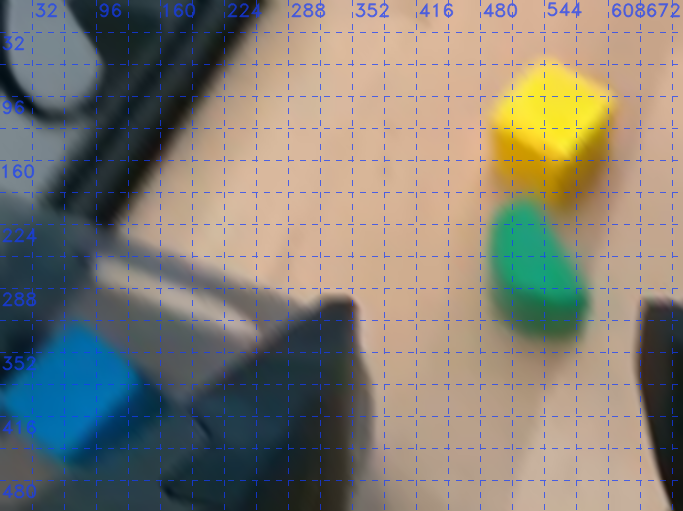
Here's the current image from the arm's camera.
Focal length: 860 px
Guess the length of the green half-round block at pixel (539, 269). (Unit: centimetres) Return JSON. {"answer_cm": 4.0}
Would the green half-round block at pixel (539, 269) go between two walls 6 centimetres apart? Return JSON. {"answer": true}
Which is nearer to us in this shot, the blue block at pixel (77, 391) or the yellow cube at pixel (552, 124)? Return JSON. {"answer": "blue block"}
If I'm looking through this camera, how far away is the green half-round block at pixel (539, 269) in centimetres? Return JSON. {"answer_cm": 24.5}
